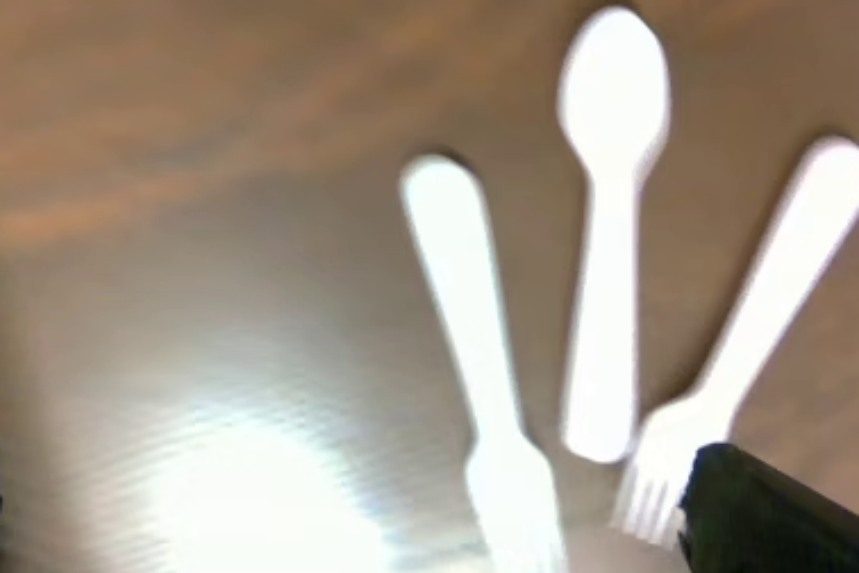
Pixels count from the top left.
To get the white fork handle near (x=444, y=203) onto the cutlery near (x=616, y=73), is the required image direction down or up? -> up
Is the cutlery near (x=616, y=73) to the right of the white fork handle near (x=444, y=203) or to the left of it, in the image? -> right
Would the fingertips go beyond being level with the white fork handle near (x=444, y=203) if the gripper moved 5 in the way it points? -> no
